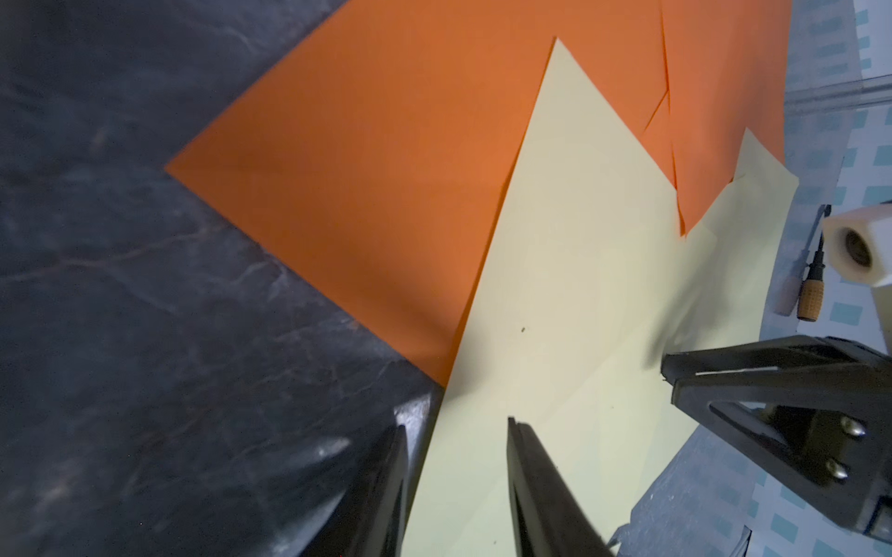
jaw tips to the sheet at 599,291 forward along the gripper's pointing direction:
64 mm.
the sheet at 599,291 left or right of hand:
Right.
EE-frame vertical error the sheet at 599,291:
Up by 14 mm.
